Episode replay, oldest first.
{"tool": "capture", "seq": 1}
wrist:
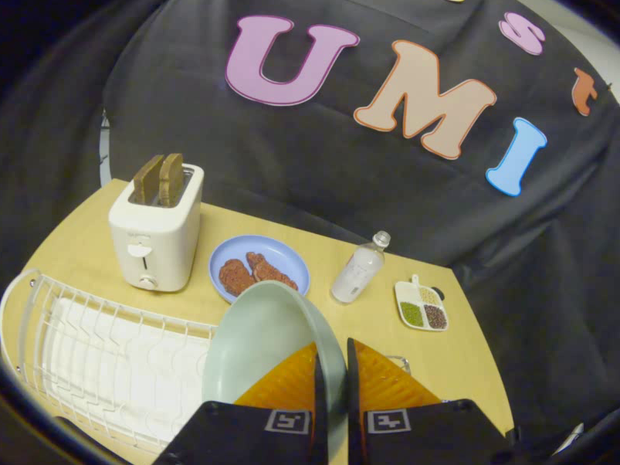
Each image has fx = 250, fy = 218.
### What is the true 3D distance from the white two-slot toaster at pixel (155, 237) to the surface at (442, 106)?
29.0 inches.

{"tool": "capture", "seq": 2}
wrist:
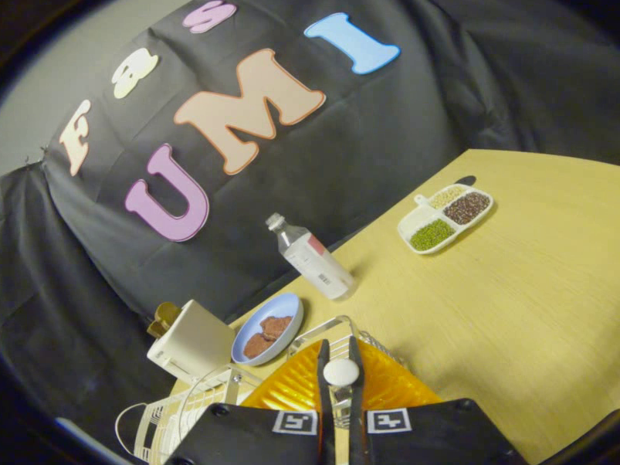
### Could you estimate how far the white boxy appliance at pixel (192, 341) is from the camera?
17.4 inches.

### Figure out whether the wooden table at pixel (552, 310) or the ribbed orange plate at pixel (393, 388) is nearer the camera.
The ribbed orange plate.

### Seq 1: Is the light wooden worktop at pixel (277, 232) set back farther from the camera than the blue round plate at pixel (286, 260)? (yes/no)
Yes.

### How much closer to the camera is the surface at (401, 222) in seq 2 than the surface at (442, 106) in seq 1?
3.3 inches.

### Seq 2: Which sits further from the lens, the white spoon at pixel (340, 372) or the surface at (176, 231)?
The surface at (176, 231).

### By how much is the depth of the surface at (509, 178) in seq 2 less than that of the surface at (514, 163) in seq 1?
10.1 inches.

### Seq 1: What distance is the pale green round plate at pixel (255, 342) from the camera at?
8.6 inches.

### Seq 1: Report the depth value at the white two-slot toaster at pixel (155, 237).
12.6 inches.

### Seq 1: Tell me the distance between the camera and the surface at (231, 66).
19.3 inches.

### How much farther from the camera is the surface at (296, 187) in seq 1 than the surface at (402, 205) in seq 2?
7.3 inches.

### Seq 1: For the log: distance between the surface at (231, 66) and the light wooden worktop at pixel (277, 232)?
20.9 inches.

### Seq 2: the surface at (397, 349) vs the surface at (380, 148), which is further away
The surface at (380, 148).

